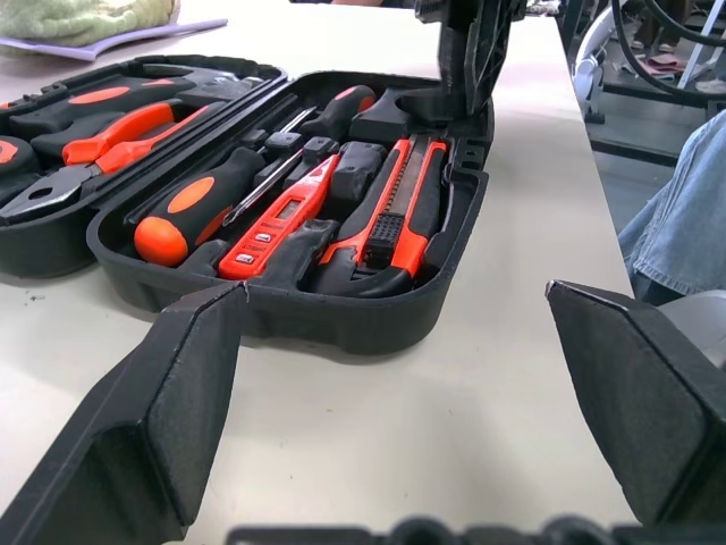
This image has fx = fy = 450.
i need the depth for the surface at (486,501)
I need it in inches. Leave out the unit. 4.8
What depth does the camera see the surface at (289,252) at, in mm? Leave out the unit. 167
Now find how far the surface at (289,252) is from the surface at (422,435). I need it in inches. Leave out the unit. 3.1
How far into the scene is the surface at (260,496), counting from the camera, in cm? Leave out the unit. 12.0
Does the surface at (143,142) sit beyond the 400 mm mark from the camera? no
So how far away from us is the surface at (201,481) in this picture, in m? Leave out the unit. 0.072
